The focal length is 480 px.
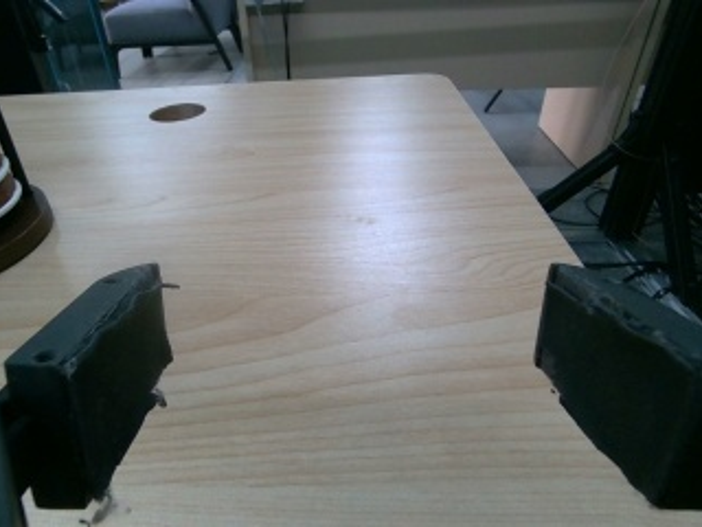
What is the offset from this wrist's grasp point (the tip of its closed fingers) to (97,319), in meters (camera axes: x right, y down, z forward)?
(-0.038, 0.002, -0.043)

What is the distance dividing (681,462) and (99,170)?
0.342 metres

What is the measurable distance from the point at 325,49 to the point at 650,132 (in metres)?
0.904

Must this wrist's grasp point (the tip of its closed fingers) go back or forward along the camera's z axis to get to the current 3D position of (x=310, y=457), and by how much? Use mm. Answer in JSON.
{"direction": "forward", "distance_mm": 31}

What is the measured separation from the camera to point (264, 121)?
0.386 meters

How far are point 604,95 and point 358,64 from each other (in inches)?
31.31

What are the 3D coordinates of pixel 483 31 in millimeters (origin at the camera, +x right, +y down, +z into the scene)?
(391, -688, 1446)

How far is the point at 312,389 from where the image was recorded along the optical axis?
6.48 inches

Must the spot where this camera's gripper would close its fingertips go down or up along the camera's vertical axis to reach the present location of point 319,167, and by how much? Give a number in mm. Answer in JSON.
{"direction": "up", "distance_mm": 69}

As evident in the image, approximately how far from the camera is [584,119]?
5.660 feet

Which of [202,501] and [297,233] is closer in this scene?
[202,501]

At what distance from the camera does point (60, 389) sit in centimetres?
5.9

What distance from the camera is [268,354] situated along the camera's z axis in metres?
0.178

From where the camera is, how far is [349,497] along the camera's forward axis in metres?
0.134

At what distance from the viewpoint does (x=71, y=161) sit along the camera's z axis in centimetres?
33.0

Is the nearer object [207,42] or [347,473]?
[347,473]

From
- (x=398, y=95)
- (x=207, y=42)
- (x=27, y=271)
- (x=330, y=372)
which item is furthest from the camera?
(x=207, y=42)

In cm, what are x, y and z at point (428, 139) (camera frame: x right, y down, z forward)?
(5.5, -8.9, 34.9)

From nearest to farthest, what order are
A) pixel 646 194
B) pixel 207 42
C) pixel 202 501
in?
pixel 202 501 < pixel 646 194 < pixel 207 42

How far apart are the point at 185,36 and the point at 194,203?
10.452ft

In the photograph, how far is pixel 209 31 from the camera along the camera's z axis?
297.1 centimetres

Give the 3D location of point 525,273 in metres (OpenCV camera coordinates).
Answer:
(0.076, 0.004, 0.217)

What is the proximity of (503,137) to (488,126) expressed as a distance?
0.467 feet

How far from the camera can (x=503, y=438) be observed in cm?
15.0

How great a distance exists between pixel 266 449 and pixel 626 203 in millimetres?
1407

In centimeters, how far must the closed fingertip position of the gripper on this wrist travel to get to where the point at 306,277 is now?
10.5
